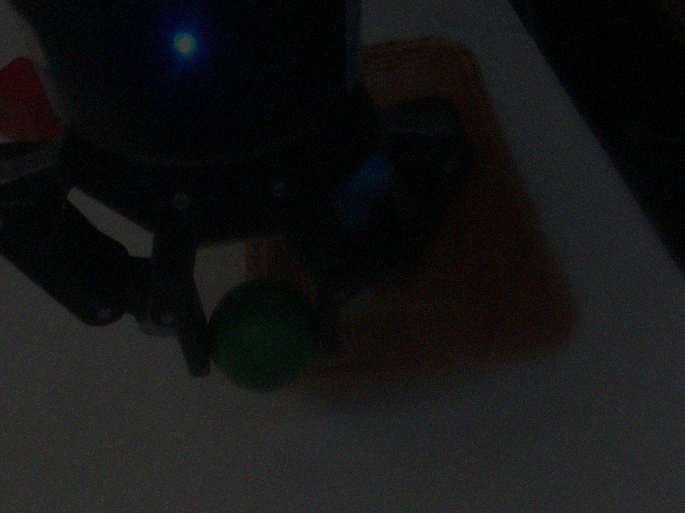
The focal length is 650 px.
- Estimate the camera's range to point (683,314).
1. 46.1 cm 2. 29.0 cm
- 1. 46.1 cm
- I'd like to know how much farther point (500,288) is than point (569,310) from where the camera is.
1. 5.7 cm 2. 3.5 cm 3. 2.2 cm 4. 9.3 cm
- 1. 5.7 cm
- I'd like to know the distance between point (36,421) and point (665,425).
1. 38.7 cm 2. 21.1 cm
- 1. 38.7 cm
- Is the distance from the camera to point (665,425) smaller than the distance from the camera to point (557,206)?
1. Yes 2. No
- 1. Yes
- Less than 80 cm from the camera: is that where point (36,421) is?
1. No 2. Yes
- 2. Yes
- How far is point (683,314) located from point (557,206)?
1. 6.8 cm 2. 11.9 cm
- 2. 11.9 cm
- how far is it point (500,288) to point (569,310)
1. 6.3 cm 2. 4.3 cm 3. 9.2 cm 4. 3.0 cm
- 1. 6.3 cm
